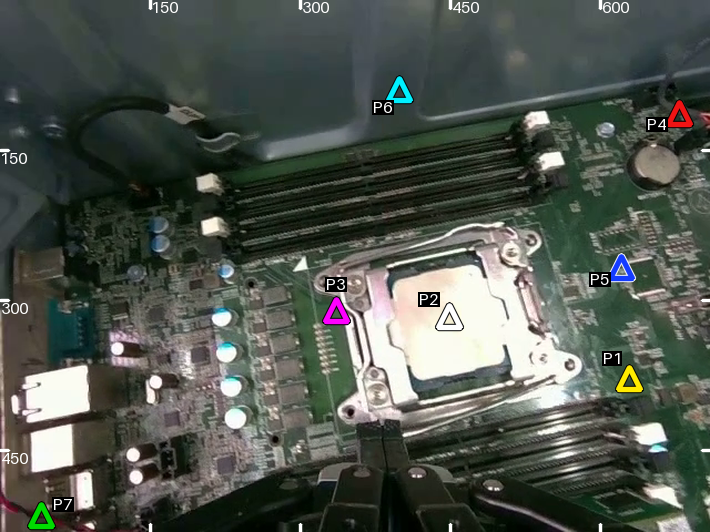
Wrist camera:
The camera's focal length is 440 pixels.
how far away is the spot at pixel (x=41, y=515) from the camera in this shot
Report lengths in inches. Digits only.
5.8
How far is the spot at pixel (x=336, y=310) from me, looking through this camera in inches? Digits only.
7.5
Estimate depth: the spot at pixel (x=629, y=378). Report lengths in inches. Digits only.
7.2
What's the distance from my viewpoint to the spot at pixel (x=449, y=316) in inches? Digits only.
7.2
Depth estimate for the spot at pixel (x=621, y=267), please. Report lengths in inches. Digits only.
7.7
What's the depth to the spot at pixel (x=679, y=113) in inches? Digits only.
7.7
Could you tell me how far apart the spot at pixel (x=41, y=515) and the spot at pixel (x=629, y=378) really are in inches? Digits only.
9.0
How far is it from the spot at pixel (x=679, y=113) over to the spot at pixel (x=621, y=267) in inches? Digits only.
3.0
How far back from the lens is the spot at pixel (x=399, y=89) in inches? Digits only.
7.0
